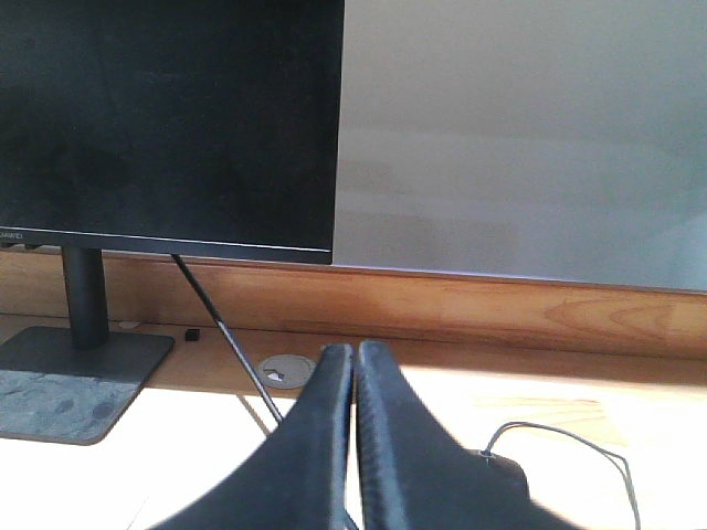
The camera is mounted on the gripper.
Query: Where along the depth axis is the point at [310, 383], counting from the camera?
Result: 0.095m
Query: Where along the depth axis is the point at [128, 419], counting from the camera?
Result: 0.492m
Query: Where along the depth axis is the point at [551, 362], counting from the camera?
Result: 0.630m
